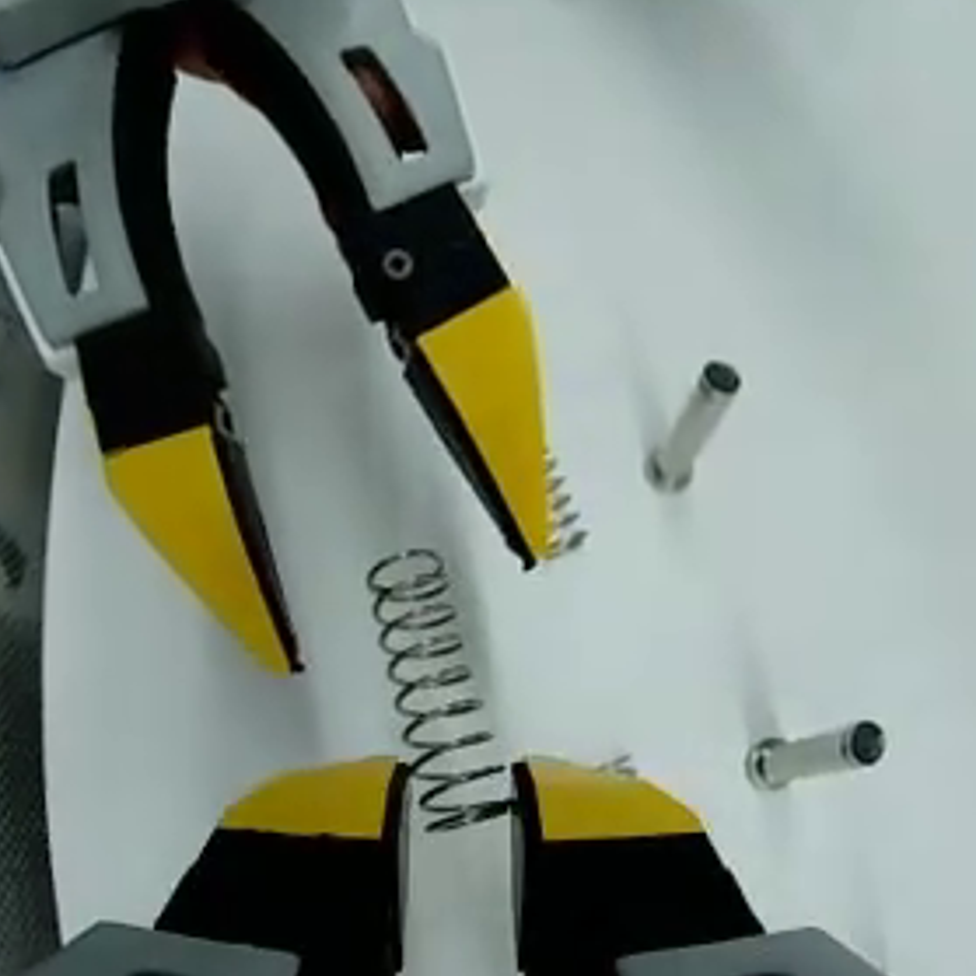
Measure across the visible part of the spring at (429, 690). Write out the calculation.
Real size ≈ 2.4 cm
Opposite edges: (394, 701), (474, 677)
Apparent size = √((474 − 394)² + (701 − 677)²) = 84 px
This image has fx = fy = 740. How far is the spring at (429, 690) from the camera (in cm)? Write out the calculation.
Depth = focal length × real size / apparent size = 740 × 2.4 / 84 = 21.1 cm
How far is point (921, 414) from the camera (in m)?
0.25
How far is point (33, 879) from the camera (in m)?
0.22
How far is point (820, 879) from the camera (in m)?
0.17
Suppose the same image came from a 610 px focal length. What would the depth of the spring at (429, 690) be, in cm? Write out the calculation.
Depth = focal length × real size / apparent size = 610 × 2.4 / 84 = 17.4 cm
